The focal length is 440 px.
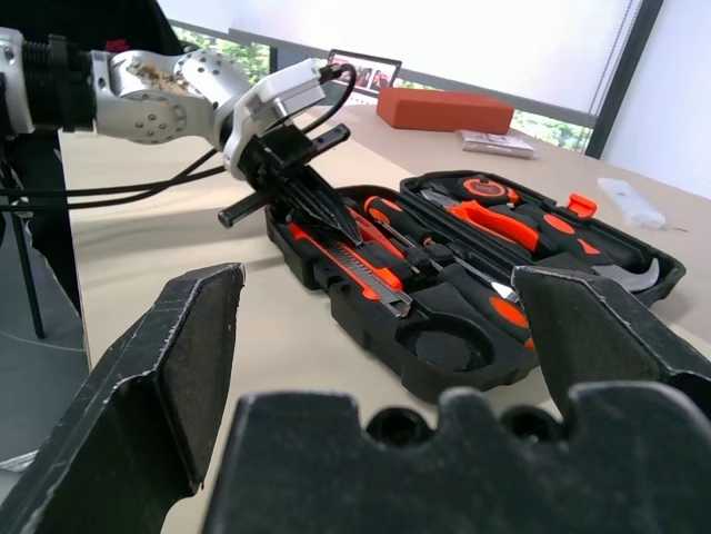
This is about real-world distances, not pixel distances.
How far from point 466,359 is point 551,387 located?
0.173 m

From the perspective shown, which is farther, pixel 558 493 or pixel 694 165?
pixel 694 165

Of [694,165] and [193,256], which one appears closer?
[193,256]

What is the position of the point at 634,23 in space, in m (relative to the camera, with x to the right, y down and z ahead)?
(0.507, -0.425, 0.771)

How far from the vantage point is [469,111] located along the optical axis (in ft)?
2.519

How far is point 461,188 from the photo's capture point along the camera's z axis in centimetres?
46.0

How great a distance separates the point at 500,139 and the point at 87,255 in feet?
2.064

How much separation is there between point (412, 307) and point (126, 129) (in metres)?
0.247

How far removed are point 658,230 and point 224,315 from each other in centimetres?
57.6

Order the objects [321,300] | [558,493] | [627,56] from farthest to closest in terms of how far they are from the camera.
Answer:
1. [627,56]
2. [321,300]
3. [558,493]

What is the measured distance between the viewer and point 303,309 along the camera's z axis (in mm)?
305

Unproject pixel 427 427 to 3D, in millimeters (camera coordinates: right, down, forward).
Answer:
(9, 19, 49)

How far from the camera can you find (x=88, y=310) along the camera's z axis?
0.909 feet

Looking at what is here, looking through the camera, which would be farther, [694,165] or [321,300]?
[694,165]

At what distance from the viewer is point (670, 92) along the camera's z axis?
2.487 feet

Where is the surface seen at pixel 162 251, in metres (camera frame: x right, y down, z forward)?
(-0.147, -0.009, 0.343)

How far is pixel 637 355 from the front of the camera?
6.3 centimetres

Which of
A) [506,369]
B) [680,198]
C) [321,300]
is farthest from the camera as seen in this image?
[680,198]

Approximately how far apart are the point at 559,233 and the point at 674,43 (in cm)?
62.9

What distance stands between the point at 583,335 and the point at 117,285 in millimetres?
304

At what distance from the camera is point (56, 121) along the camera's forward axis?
31.0 centimetres

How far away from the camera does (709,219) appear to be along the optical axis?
55.3 cm

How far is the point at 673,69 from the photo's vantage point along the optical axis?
0.749 metres
